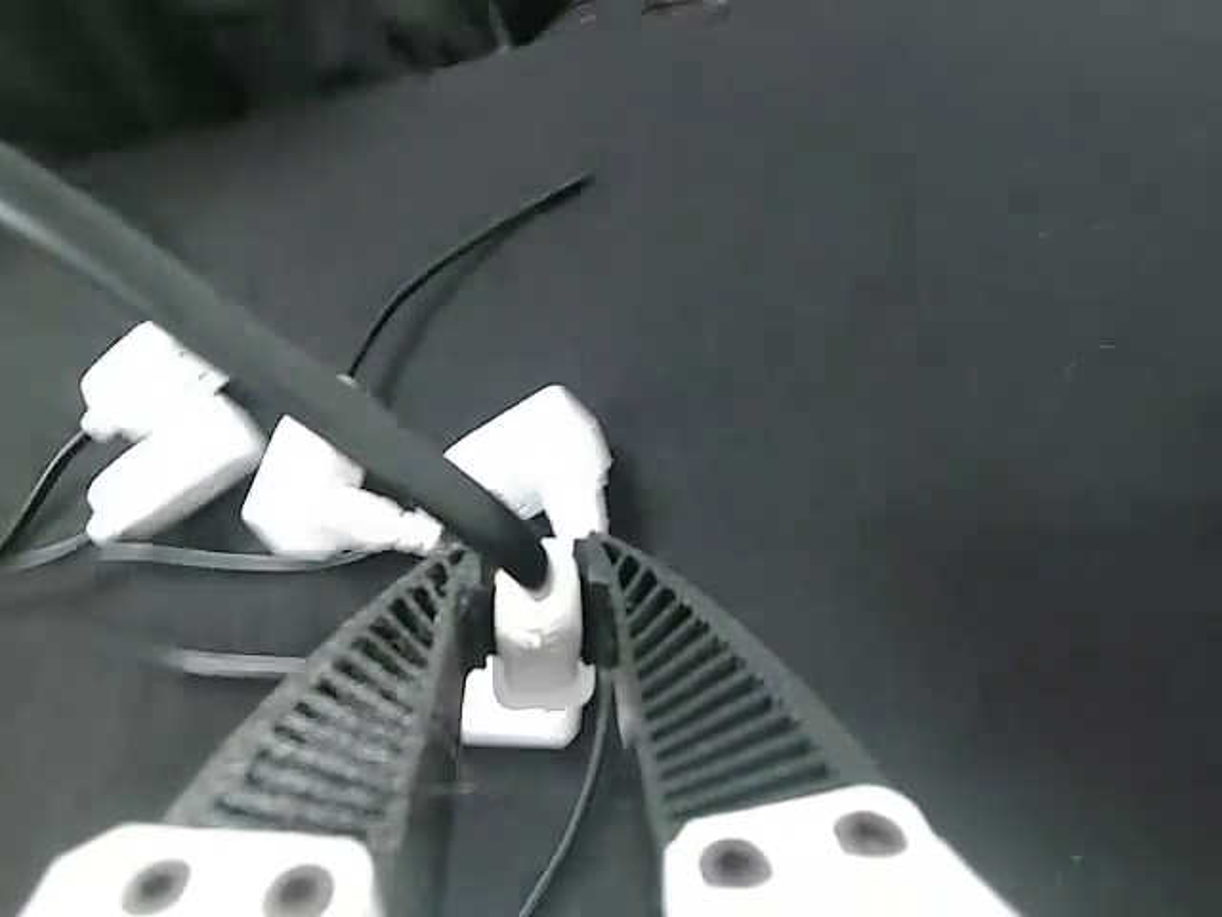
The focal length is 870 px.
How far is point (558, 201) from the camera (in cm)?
33.4
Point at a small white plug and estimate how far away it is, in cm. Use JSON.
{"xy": [201, 449], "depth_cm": 27.8}
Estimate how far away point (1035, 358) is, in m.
0.256
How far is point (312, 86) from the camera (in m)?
0.412
